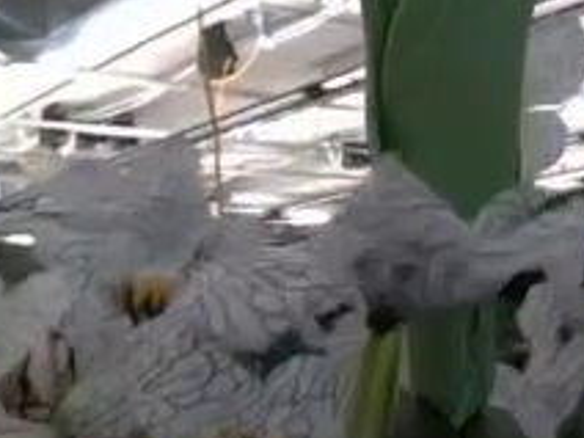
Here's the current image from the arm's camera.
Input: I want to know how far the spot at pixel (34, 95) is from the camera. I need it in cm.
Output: Roughly 454.5 centimetres from the viewpoint.
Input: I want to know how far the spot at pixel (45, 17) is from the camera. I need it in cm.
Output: Roughly 406.9 centimetres from the viewpoint.
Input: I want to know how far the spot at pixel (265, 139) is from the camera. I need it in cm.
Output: Roughly 457.6 centimetres from the viewpoint.
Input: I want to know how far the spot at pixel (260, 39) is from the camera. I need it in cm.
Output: Roughly 431.7 centimetres from the viewpoint.
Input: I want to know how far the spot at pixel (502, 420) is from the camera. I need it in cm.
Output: Roughly 9.6 centimetres from the viewpoint.
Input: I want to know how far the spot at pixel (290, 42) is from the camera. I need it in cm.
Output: Roughly 445.9 centimetres from the viewpoint.
